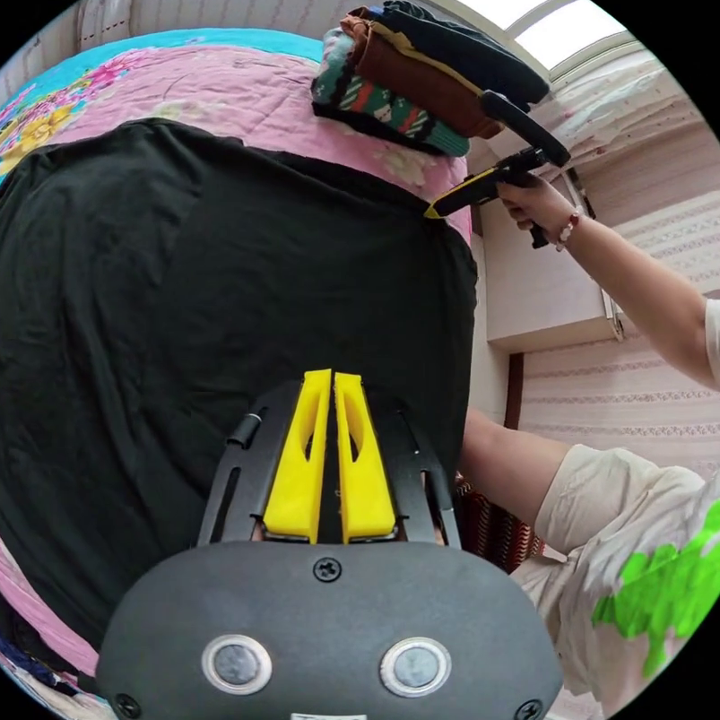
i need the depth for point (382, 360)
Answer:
32.1 centimetres.
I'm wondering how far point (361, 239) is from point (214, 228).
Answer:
Approximately 19.2 centimetres.
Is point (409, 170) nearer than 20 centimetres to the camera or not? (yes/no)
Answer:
no
